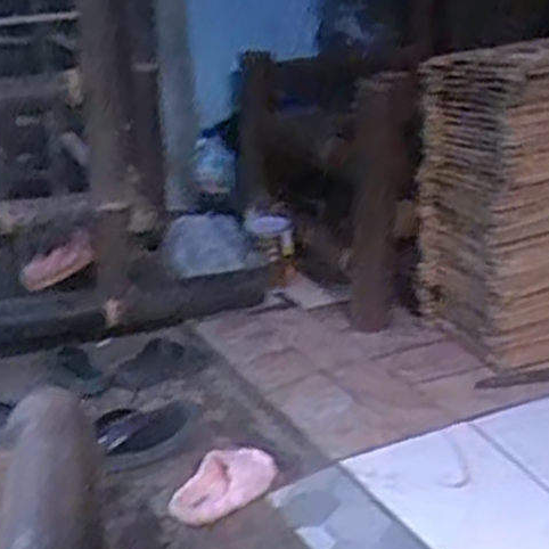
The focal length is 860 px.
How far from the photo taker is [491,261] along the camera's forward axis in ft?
4.690

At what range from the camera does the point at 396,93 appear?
135.0cm

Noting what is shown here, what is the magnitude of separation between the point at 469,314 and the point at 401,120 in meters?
0.356

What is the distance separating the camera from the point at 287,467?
127.2 cm

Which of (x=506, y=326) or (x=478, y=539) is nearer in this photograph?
(x=478, y=539)

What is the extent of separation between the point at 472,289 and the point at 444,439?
315 mm

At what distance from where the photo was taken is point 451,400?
1351 millimetres

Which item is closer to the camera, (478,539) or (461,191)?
(478,539)

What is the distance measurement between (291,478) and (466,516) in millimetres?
269

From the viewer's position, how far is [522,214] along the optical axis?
4.497 ft

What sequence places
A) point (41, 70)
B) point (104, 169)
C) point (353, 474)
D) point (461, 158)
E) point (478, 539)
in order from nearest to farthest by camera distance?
point (478, 539) < point (353, 474) < point (461, 158) < point (41, 70) < point (104, 169)

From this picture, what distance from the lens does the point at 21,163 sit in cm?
167.4

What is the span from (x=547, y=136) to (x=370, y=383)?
0.472 metres

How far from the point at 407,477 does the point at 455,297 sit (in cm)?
42.3

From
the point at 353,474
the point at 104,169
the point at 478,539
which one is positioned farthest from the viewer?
the point at 104,169

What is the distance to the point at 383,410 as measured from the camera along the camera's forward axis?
4.428 feet

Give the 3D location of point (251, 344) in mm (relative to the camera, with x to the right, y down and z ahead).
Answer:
(-43, 128, 1561)

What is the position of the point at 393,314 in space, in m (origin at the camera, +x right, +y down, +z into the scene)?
(0.224, 0.077, 1.620)

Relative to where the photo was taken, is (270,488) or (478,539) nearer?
(478,539)

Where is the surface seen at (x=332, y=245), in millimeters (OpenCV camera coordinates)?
(114, -57, 1712)

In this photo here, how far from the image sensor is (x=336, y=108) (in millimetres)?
1512

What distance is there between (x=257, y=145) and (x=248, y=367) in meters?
0.489

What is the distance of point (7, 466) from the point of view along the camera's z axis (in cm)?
74.0
